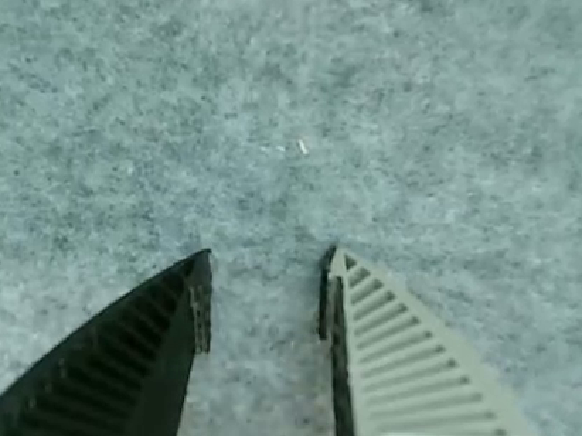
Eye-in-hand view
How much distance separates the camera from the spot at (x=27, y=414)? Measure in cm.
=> 8 cm
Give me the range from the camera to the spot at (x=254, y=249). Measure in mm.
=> 118 mm
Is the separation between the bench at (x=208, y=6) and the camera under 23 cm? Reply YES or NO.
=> YES
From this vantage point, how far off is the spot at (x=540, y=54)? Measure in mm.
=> 111 mm
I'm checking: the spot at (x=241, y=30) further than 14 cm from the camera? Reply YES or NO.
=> NO
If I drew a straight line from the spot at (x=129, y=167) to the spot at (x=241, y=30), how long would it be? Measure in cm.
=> 3 cm
